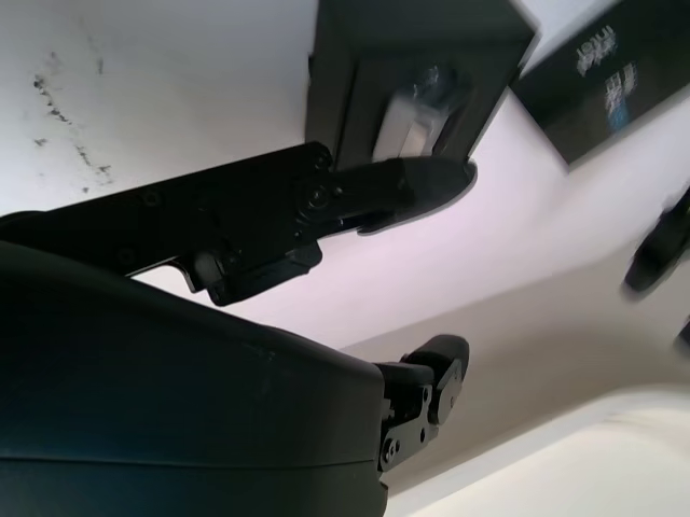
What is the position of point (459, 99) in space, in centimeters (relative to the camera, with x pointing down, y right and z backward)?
(-7.4, 4.9, -19.6)

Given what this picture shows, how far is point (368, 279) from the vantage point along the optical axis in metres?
0.482

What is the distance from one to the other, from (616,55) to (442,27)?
0.126 metres

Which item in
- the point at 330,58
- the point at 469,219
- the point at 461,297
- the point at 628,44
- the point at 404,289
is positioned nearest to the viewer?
the point at 330,58

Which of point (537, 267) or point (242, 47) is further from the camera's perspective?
point (537, 267)

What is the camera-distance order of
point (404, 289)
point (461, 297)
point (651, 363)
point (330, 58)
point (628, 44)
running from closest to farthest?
point (330, 58)
point (628, 44)
point (404, 289)
point (461, 297)
point (651, 363)

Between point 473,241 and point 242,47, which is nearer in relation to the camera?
point 242,47

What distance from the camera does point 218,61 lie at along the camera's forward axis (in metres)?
0.174

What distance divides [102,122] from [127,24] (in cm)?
4.6

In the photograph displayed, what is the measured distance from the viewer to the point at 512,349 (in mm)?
1222

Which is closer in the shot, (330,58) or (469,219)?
(330,58)

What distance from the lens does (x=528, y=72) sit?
25.5cm

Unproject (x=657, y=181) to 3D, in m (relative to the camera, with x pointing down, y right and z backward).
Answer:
(-0.114, 0.444, -0.615)

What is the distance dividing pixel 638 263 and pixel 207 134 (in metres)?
0.345

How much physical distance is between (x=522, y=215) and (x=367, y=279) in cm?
20.2

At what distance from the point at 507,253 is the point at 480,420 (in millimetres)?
696

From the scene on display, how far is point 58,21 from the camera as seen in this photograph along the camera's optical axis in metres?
0.139

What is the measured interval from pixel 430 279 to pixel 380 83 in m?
0.446

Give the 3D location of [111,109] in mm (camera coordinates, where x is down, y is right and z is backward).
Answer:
(-62, -100, -173)

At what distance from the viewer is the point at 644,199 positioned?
0.677m

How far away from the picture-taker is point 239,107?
0.197 meters

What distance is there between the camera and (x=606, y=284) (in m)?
1.294

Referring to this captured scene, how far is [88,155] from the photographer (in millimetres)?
188
